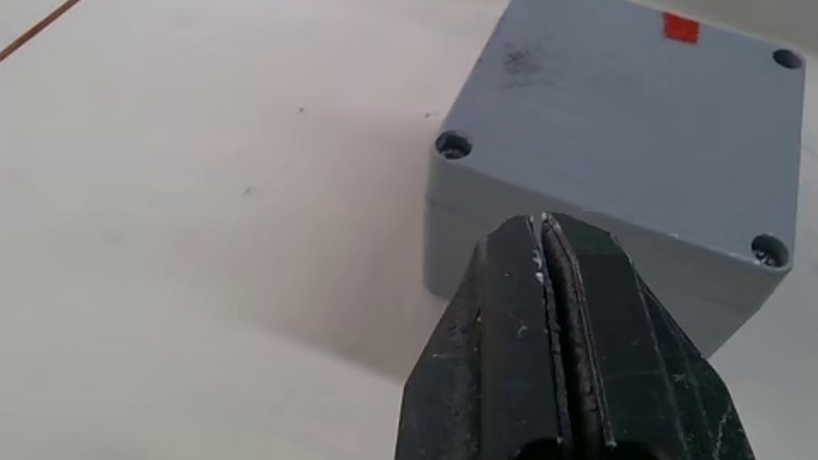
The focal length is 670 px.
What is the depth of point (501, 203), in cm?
14.3
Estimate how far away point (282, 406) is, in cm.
16.3
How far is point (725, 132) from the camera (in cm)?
14.5
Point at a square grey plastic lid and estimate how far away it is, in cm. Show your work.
Pixel: (645, 108)
Endpoints: (476, 68), (798, 163)
Size in the image = √((798 − 476)² + (163 − 68)²) = 336 px
Real size ≈ 7.3 cm
Depth = focal length × real size ÷ size in the image = 670 × 7.3 ÷ 336 = 14.6 cm
